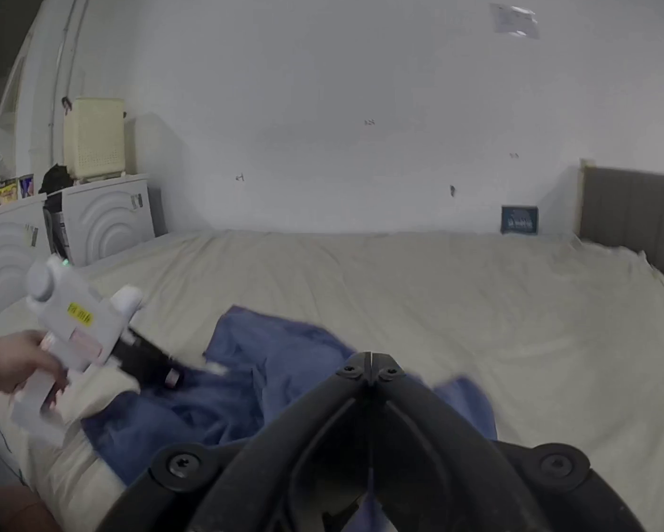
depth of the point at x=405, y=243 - 89.5cm
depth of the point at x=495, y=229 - 98.2cm
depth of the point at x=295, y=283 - 63.3cm
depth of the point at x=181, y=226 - 143.5cm
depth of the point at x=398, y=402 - 7.8cm
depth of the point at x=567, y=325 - 34.7cm
